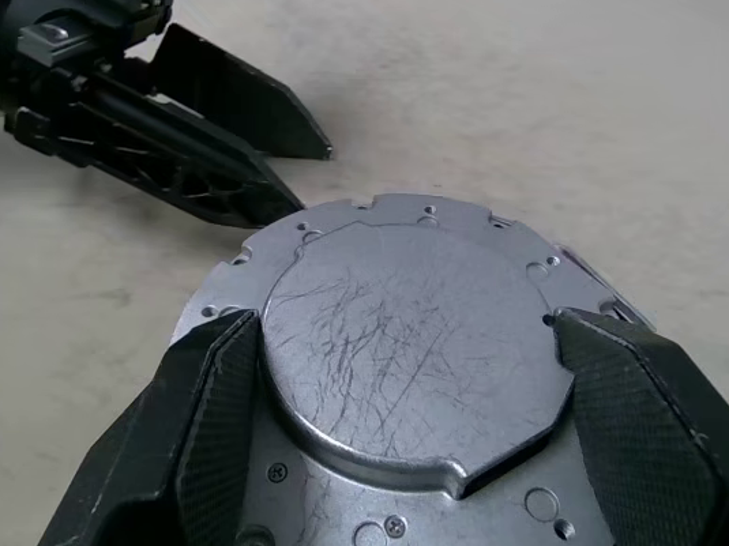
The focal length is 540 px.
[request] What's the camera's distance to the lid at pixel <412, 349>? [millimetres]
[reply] 97 millimeters
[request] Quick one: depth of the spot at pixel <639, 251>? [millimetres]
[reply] 167 millimeters
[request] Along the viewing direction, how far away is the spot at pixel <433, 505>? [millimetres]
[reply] 82 millimeters
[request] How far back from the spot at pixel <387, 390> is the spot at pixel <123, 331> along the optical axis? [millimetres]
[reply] 60 millimeters
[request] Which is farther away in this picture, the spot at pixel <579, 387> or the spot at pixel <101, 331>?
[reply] the spot at pixel <101, 331>
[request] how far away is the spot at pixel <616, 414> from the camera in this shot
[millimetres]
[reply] 79 millimeters
